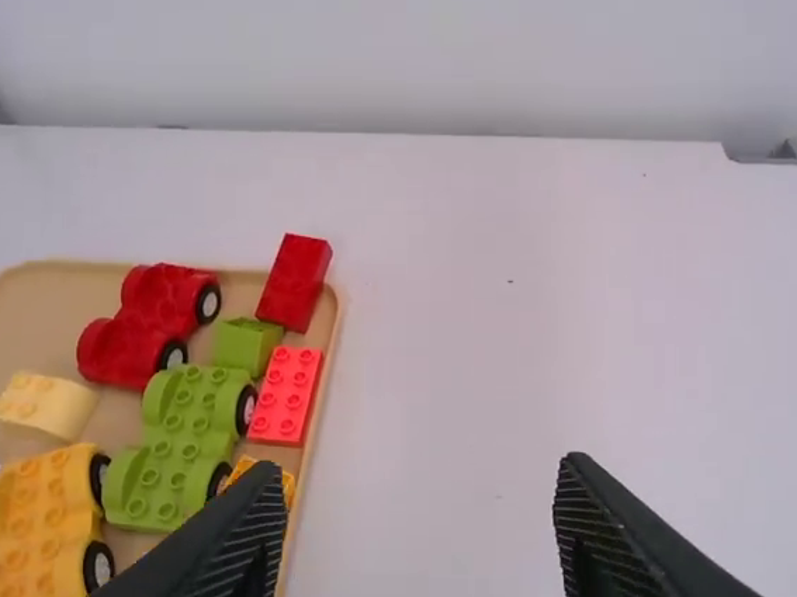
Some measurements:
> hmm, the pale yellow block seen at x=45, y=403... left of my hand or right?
To bring the tool in line with the pale yellow block seen at x=45, y=403, nudge it left.
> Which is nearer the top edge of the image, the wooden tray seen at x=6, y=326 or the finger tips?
The wooden tray seen at x=6, y=326 is nearer the top of the image than the finger tips.
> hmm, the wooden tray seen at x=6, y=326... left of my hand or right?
To bring the tool in line with the wooden tray seen at x=6, y=326, nudge it left.
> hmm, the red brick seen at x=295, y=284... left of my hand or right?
To bring the tool in line with the red brick seen at x=295, y=284, nudge it left.
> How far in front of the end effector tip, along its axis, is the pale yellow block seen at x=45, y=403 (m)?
The axial distance from the jaws to the pale yellow block seen at x=45, y=403 is 0.189 m.
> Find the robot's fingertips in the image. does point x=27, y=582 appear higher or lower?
In the image, point x=27, y=582 appears lower than the robot's fingertips.
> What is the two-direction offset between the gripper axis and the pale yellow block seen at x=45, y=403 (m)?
In the end effector's frame, pointing the fingers straight at the pale yellow block seen at x=45, y=403 calls for a shift of 0.221 m left and 0.131 m down.
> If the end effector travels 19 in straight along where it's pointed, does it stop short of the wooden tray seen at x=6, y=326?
No.
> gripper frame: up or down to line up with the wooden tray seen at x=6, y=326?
In the tool frame, pointing straight at the wooden tray seen at x=6, y=326 requires the gripper to move down.
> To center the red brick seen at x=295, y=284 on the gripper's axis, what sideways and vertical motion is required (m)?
The in-plane displacement from the gripper axis to the red brick seen at x=295, y=284 amounts to 0.081 m left and 0.085 m down.
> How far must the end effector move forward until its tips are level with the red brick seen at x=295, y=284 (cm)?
Measured along the approach axis, the fingertips are short of the red brick seen at x=295, y=284 by 25.7 cm.
